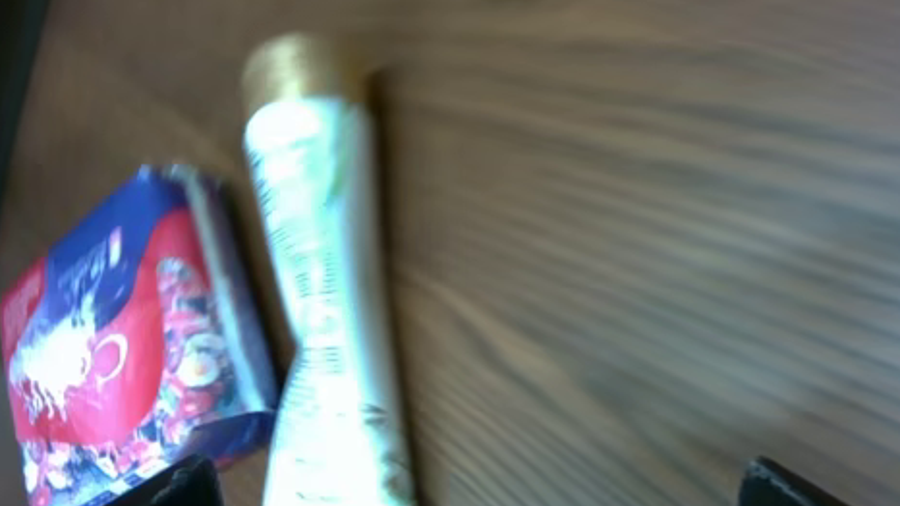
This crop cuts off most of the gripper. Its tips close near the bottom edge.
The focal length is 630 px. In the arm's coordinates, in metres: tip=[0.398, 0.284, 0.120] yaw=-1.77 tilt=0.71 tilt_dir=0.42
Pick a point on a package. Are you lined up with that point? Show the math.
Package: pixel (140, 371)
Spot straight below the gripper: (645, 414)
Offset right in the picture ≈ -0.184 m
Offset up in the picture ≈ 0.011 m
Picture right, in the arm's axes = (cos(yaw), sin(yaw)) = (cos(-1.77), sin(-1.77)) = (-0.198, -0.980)
Picture up, in the arm's axes = (-sin(yaw), cos(yaw)) = (0.980, -0.198)
Move = offset right · picture right + offset up · picture up = -0.184 · (-0.198, -0.980) + 0.011 · (0.980, -0.198) = (0.047, 0.178) m
Goal = tip + move = (0.398, 0.284) + (0.047, 0.178) = (0.445, 0.462) m
Length of the move = √(0.047² + 0.178²) = 0.184 m
Lined up (within 0.02 m)? 0.184 ≥ 0.02, so no
